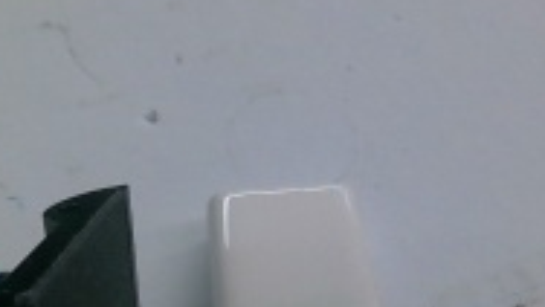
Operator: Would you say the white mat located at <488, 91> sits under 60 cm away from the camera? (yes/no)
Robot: Yes.
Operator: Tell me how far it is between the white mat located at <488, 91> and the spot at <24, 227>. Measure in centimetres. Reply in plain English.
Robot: The distance is about 18.9 cm.
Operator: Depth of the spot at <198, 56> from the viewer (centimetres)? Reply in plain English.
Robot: Roughly 26.9 cm from the viewpoint.
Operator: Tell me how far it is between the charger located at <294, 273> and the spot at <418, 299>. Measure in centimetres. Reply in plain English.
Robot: I get 5.3 cm.
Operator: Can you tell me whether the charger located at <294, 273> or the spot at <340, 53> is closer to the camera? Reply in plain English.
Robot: The charger located at <294, 273> is nearer.
